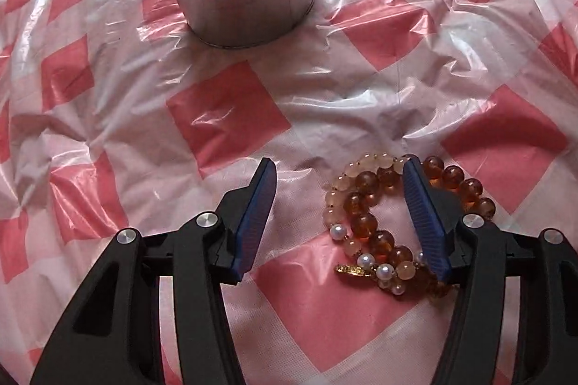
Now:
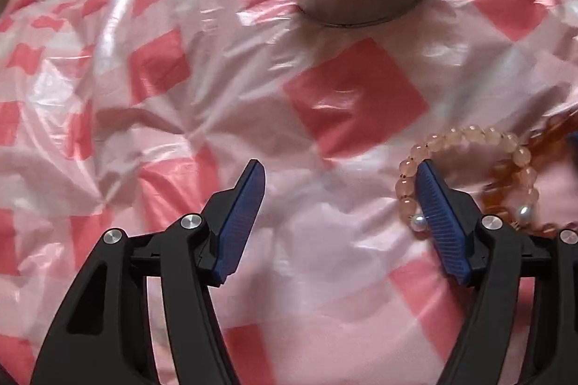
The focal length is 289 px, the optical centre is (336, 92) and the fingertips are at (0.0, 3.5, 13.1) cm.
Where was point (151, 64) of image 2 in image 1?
[60, 72]
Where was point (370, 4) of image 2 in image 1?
[248, 29]
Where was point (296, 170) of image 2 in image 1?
[175, 179]
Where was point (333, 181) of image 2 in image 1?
[203, 190]
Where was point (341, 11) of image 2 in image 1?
[222, 34]
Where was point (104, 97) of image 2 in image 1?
[19, 102]
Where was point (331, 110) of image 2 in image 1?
[207, 125]
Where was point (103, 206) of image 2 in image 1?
[20, 210]
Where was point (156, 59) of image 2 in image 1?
[64, 67]
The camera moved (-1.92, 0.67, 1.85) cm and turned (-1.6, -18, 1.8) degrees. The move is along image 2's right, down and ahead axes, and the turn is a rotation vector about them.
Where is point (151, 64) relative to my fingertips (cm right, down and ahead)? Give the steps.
Same point in image 1: (60, 72)
Lens distortion: too large to triangulate
Depth: about 18.6 cm
Right of the camera: about -14.1 cm
Down from the camera: about -2.1 cm
From the fingertips = (right, down, depth) - fingertips = (-14.1, -2.1, 18.6) - (0.0, 3.5, 13.1) = (-14.1, -5.6, 5.5) cm
Would closing now pinch that exact spot? no
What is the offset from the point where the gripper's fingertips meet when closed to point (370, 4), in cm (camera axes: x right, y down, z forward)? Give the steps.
Same point in image 1: (248, 29)
Lens distortion: too large to triangulate
Depth: about 15.2 cm
Right of the camera: about 1.8 cm
Down from the camera: about -4.8 cm
From the fingertips = (right, down, depth) - fingertips = (1.8, -4.8, 15.2) - (0.0, 3.5, 13.1) = (1.8, -8.3, 2.1) cm
Would closing now pinch that exact spot? no
